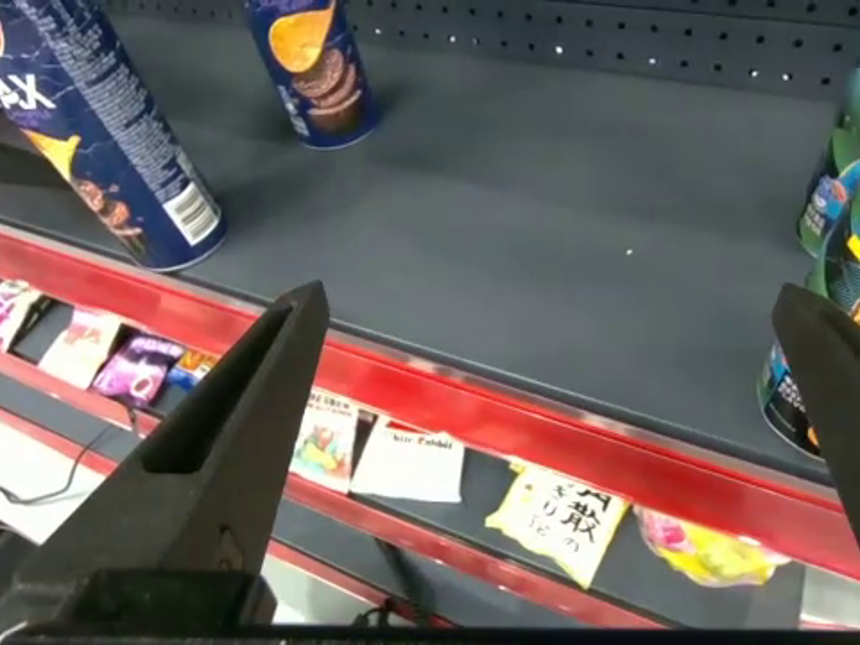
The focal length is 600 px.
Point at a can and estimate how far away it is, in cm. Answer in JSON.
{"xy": [36, 47], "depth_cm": 26.7}
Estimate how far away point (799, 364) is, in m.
0.12
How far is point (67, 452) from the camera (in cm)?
128.8
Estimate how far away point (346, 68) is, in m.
0.41
